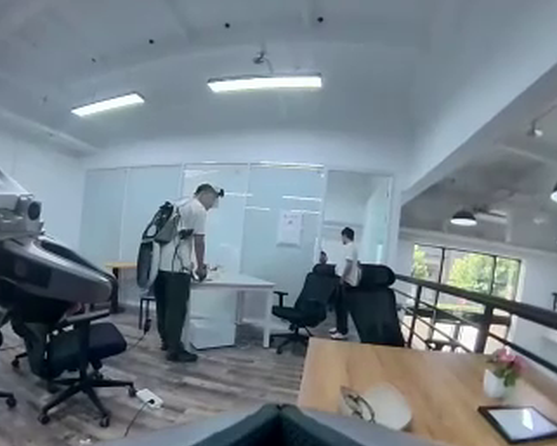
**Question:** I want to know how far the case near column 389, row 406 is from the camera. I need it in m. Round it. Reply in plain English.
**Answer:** That's 0.5m.

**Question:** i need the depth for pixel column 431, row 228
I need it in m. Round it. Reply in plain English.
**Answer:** Looks like 5.6m.

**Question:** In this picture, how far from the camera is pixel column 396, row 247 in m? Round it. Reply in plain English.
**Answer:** Its depth is about 3.4m.

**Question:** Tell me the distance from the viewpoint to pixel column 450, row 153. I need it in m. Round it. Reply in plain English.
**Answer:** It's 2.1m away.

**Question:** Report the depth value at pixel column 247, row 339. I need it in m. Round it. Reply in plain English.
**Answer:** Maybe 3.0m.

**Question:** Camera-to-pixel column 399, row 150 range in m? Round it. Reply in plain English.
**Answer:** It's 3.5m away.

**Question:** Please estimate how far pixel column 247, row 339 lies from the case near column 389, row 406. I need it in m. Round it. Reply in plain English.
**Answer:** About 2.8m apart.

